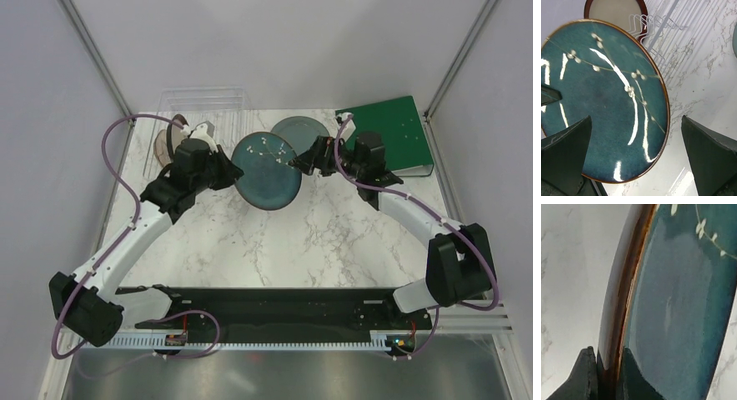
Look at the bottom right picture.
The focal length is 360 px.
Looking at this photo, what's the depth of the plate @ (x=690, y=274)? Answer in inches. Number only. 8.2
Looking at this photo, what's the depth of pixel (x=667, y=333)? Answer in inches. Number only. 7.7
Looking at this photo, what's the depth of pixel (x=636, y=256)? Answer in inches. Number only. 4.1
Looking at this photo, what's the depth of pixel (x=698, y=341)? Answer in inches. Number only. 9.7
